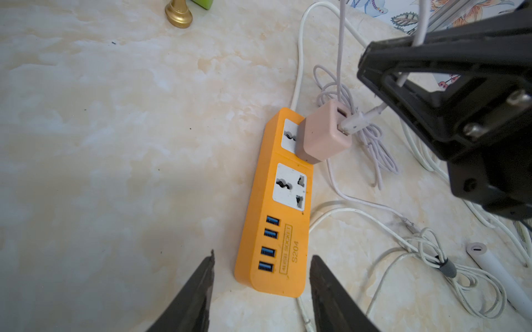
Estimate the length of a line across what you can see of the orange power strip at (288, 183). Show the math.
Physical size ≈ 15.1 cm
Endpoints: (266, 292), (302, 116)
Size in pixels = √((302 - 266)² + (292 - 116)²) = 180 px
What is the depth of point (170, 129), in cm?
17.4
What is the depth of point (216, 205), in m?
0.17
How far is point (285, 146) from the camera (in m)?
0.18
